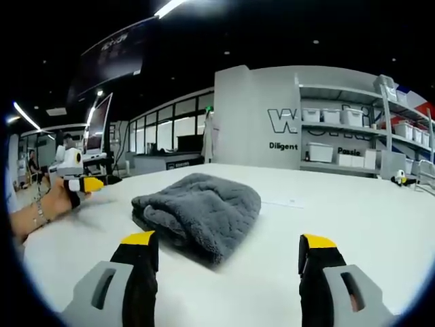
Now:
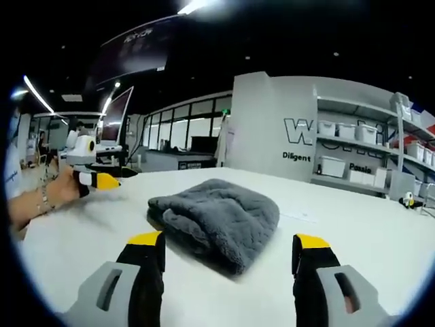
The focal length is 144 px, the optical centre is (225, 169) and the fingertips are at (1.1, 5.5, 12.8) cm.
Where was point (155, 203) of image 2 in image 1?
[138, 202]
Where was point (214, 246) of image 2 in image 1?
[190, 236]
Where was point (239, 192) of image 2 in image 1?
[218, 183]
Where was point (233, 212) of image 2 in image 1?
[211, 202]
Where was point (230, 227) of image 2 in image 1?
[206, 218]
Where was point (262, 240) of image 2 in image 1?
[241, 228]
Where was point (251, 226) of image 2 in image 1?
[229, 215]
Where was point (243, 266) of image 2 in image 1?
[221, 255]
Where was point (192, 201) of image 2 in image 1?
[171, 197]
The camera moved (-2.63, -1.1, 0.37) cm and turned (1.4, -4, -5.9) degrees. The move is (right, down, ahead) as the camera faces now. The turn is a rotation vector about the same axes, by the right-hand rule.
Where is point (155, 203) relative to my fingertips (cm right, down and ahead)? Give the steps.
Match in image 1: (138, 202)
Lens distortion: too large to triangulate
Depth ~ 23.5 cm
Right of the camera ~ -12.6 cm
Down from the camera ~ 6.0 cm
Offset = (right, down, depth) - fingertips = (-12.6, 6.0, 23.5) - (1.1, 5.5, 12.8) = (-13.7, 0.5, 10.7) cm
Between the fingers? no
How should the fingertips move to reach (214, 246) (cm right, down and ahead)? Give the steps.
Match in image 1: (190, 236)
Lens distortion: too large to triangulate
Depth ~ 15.8 cm
Right of the camera ~ -1.3 cm
Down from the camera ~ 9.3 cm
Offset = (right, down, depth) - fingertips = (-1.3, 9.3, 15.8) - (1.1, 5.5, 12.8) = (-2.4, 3.8, 3.0) cm
Between the fingers? no
